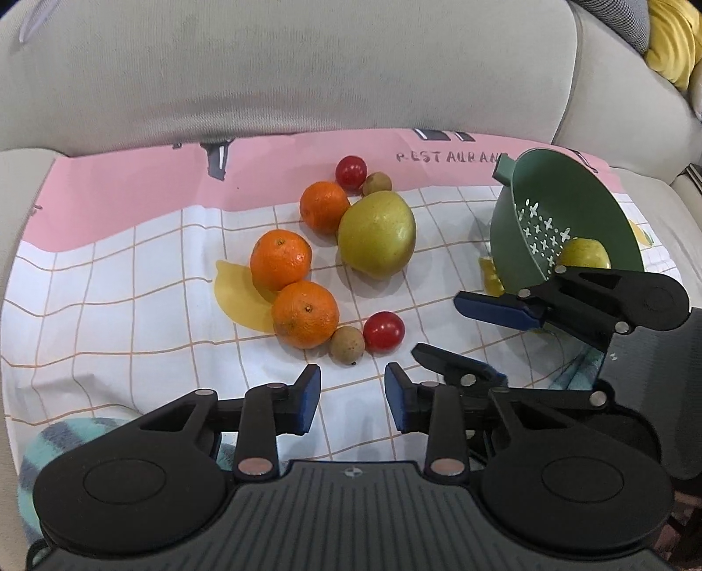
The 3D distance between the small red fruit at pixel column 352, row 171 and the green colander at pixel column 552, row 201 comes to 23.4 cm.
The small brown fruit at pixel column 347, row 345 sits 22.5 cm from the camera.
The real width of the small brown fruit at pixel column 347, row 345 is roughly 2.5 cm.
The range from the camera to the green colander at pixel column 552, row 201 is 32.0 cm.
